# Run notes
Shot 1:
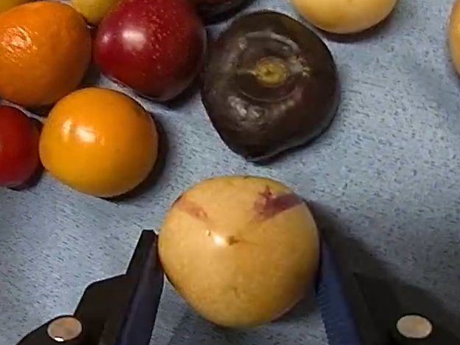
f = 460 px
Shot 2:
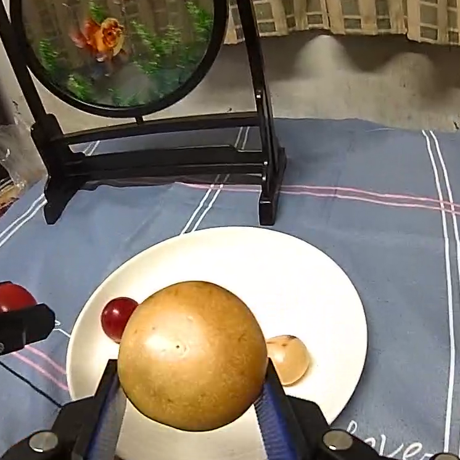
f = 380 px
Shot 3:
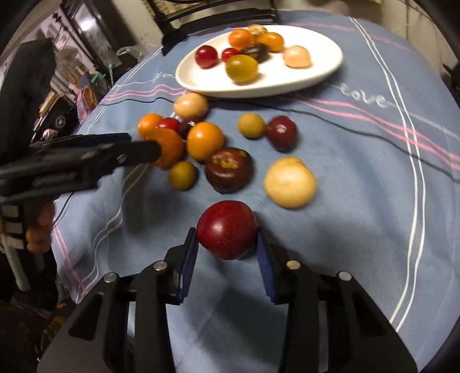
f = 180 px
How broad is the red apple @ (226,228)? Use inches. Around 1.5 in across.
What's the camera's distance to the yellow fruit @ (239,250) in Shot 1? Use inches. Close to 3.9 in.
